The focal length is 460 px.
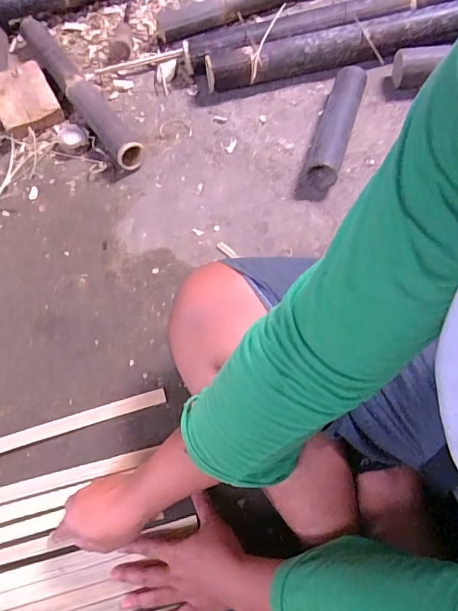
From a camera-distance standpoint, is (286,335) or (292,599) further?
(292,599)

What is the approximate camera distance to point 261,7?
1.039 m

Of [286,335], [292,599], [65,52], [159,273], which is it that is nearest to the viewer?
[286,335]

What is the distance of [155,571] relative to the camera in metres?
0.569

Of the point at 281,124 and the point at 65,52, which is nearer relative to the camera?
the point at 281,124

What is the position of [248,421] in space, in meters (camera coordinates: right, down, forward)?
(0.017, 0.104, 0.416)

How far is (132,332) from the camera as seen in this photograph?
28.84 inches

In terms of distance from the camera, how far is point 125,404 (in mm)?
679

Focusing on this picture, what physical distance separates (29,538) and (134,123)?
2.464 ft

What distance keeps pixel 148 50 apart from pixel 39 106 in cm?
27.4

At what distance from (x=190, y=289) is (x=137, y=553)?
0.344 metres

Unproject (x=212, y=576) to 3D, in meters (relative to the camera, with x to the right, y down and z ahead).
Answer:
(-0.018, 0.300, 0.514)

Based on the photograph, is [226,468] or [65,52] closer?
[226,468]

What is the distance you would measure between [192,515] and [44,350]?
341 mm

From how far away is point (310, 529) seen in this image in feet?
1.621

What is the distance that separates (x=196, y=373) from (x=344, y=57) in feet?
2.437

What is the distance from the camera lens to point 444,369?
0.341 meters

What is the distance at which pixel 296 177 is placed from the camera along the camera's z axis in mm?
833

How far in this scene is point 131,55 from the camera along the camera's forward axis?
1.006 m

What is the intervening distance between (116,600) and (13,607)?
13.5 centimetres

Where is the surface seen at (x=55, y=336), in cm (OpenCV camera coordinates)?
(-27.6, 5.0, 73.9)

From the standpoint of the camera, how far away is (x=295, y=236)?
2.543ft

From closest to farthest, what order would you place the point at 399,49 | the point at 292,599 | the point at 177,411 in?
the point at 292,599 < the point at 177,411 < the point at 399,49
